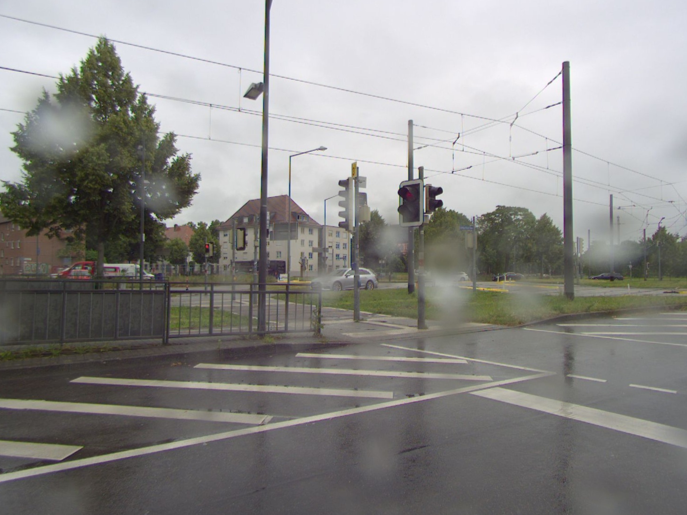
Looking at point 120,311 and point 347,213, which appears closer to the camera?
point 120,311

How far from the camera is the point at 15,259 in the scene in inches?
2856

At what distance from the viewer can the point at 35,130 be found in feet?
84.1

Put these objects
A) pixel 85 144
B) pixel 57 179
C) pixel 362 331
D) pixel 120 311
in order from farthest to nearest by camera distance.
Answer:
1. pixel 57 179
2. pixel 85 144
3. pixel 362 331
4. pixel 120 311

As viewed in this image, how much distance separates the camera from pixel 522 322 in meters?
10.9

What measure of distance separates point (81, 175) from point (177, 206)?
8.94m

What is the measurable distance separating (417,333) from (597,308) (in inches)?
229

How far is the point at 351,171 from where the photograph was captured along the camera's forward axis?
1250 cm

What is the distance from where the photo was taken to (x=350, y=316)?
12418mm

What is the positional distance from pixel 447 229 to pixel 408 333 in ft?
223

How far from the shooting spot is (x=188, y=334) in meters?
7.80

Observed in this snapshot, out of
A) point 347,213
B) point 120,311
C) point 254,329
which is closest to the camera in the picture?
point 120,311

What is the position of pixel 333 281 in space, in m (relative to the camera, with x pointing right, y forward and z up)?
(-0.57, 26.24, -1.30)

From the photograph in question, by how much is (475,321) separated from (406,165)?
14672mm

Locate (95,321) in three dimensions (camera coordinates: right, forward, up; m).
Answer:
(-3.63, 6.67, -0.91)

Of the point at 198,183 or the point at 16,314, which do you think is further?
the point at 198,183

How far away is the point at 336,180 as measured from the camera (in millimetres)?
12571

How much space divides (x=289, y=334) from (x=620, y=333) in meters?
6.41

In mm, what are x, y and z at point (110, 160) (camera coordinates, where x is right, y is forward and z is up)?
(-13194, 25755, 5274)

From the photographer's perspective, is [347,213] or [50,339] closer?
[50,339]

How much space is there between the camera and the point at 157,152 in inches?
1132

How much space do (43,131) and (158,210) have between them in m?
7.44

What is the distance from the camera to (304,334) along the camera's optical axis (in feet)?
27.4
